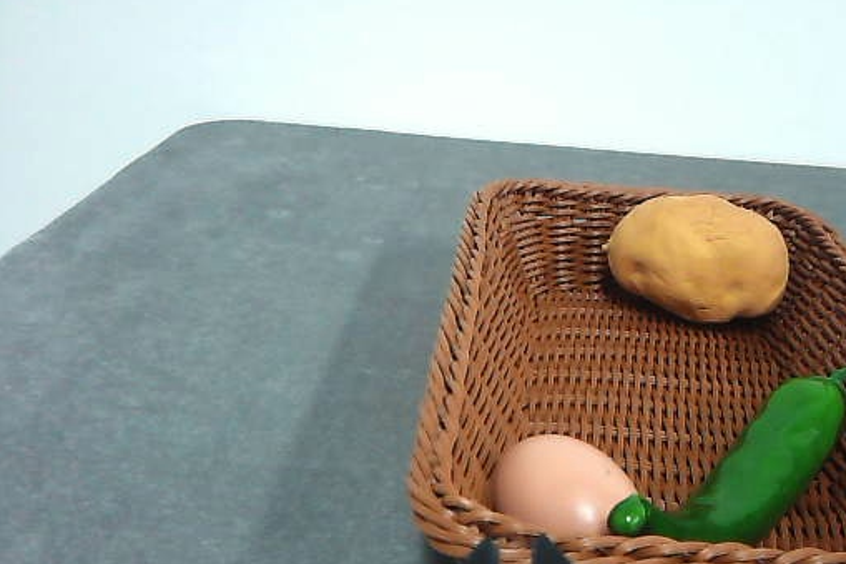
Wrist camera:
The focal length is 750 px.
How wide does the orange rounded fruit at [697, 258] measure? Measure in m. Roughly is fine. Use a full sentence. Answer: Width-wise, the orange rounded fruit at [697, 258] comes in at 0.06 meters.
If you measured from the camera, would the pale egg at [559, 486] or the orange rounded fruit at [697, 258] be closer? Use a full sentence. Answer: Of the pale egg at [559, 486] and the orange rounded fruit at [697, 258], the shallower in depth is the pale egg.
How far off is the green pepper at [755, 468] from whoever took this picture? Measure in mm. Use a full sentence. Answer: Looking through the camera, the green pepper at [755, 468] is about 273 millimeters away.
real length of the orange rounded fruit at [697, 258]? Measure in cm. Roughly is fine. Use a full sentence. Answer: A ruler laid along the orange rounded fruit at [697, 258] would read about 9 centimeters.
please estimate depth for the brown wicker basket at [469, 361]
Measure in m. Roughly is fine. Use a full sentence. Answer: The brown wicker basket at [469, 361] lies at roughly 0.27 meters from the camera.
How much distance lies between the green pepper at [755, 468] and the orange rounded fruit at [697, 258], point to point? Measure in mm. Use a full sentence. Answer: The orange rounded fruit at [697, 258] lies at a distance from the green pepper at [755, 468] of about 137 millimeters.
